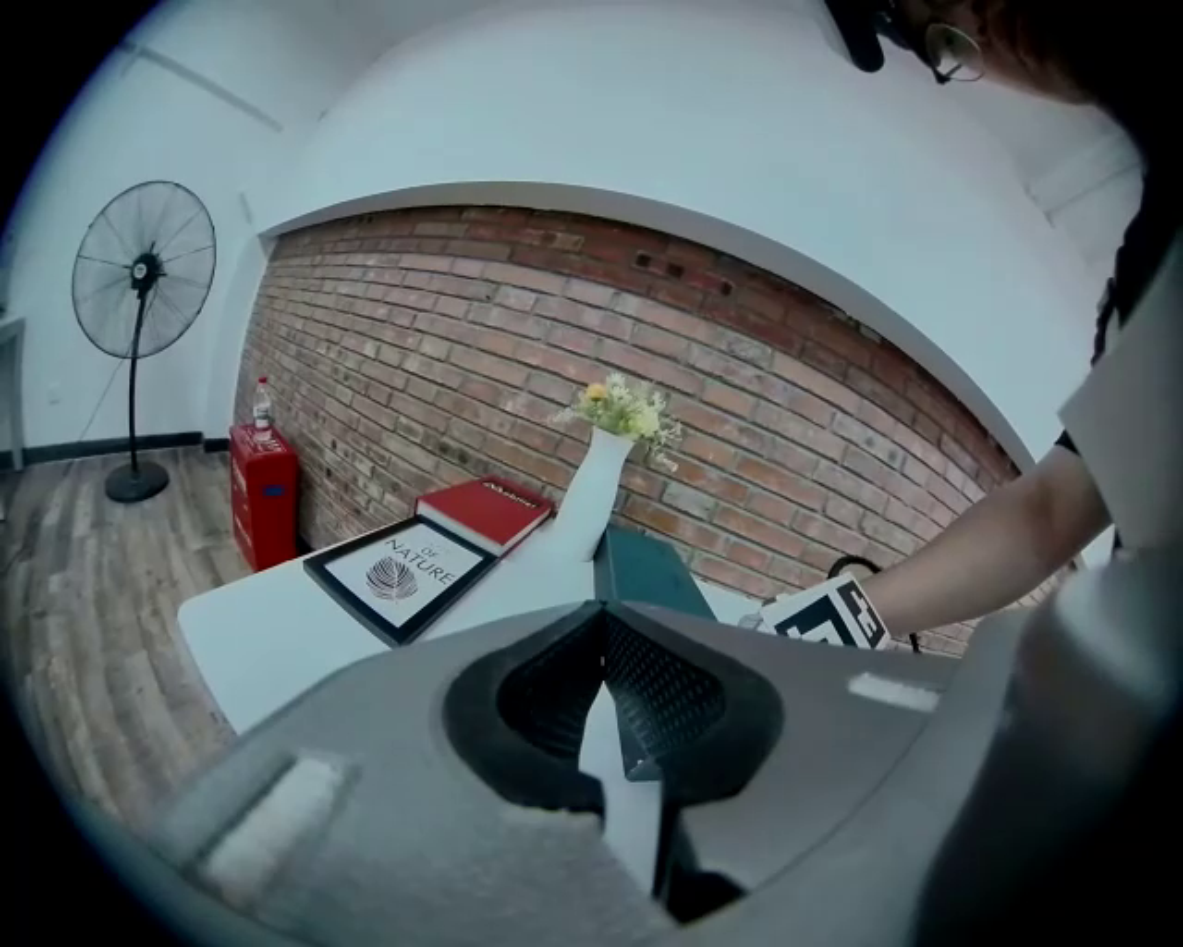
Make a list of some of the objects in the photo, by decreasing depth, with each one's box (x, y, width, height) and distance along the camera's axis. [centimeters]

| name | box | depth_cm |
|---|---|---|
| white vase | [547, 427, 89, 135] | 48.5 |
| red book | [416, 477, 137, 78] | 47.1 |
| yellow flower bouquet | [556, 374, 126, 98] | 44.6 |
| dark green box | [593, 525, 122, 95] | 40.2 |
| black framed print | [303, 516, 194, 130] | 27.0 |

